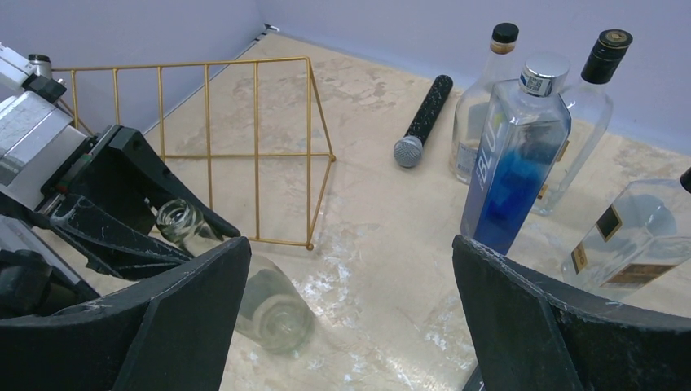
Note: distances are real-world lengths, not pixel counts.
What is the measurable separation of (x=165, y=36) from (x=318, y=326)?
73.1 cm

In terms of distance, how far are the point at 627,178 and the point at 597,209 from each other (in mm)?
85

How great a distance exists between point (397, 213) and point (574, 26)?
416 millimetres

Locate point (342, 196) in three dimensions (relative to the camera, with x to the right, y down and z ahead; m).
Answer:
(-0.016, -0.006, 0.617)

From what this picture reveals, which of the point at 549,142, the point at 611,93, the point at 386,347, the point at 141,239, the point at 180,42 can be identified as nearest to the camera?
the point at 141,239

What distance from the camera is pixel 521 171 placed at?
0.354m

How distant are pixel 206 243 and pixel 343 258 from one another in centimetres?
30.2

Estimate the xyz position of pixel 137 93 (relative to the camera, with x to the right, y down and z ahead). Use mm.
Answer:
(-485, -242, 791)

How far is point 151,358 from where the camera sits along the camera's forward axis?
84 mm

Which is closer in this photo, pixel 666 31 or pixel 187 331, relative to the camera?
pixel 187 331

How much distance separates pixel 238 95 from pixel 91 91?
28.8cm

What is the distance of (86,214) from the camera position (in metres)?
0.217

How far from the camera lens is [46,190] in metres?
0.216

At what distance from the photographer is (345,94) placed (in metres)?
0.768

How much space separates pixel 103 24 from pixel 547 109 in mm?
813

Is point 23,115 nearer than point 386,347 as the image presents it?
Yes

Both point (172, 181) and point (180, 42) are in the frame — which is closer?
point (172, 181)

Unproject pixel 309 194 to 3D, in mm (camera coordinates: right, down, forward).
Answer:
(-69, -10, 574)

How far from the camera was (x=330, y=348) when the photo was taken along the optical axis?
1.574ft

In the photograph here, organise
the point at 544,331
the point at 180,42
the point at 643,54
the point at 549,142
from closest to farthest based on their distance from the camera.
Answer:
the point at 544,331
the point at 549,142
the point at 643,54
the point at 180,42

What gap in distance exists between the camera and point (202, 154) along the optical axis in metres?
0.722

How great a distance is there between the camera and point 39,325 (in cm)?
5.6

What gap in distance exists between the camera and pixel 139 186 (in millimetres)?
270
